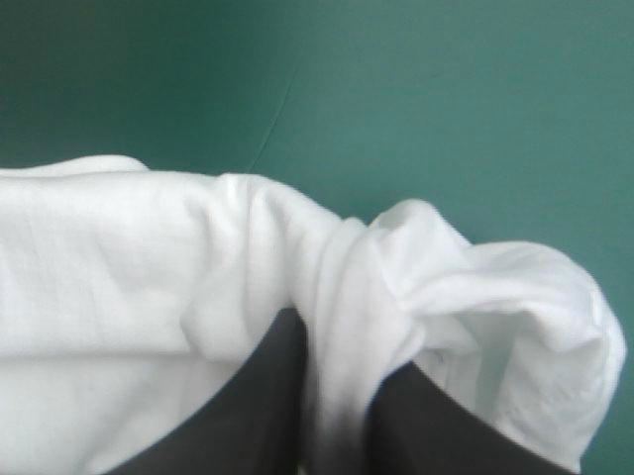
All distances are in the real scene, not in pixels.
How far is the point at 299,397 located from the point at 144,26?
0.495ft

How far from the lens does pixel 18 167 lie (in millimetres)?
187

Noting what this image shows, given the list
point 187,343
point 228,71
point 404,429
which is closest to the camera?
point 404,429

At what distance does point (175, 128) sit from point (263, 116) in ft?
0.108

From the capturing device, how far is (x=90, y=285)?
0.139 metres

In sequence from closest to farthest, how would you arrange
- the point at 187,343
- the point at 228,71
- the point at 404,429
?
the point at 404,429, the point at 187,343, the point at 228,71

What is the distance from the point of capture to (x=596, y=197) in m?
0.164

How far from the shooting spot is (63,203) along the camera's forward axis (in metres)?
0.137

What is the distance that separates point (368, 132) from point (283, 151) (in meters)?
0.031

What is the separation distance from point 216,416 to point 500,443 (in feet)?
0.133

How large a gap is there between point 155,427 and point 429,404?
0.105 metres

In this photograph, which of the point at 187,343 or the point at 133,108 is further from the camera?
the point at 133,108

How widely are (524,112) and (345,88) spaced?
6.2 centimetres

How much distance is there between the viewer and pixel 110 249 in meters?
0.136

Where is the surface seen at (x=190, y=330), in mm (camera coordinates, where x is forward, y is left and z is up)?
(135, 35, -32)

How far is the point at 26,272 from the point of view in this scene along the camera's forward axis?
14.0 cm

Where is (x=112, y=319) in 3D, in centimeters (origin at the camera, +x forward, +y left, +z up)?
(14.0, 5.8, -3.0)

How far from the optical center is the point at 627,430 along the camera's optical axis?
159 millimetres

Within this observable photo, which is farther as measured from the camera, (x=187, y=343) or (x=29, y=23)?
(x=29, y=23)

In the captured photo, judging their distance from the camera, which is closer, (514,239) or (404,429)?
(404,429)

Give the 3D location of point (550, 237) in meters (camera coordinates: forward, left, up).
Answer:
(0.165, -0.078, -0.008)

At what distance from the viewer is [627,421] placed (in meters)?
0.159

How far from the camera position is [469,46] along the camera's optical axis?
6.74 inches
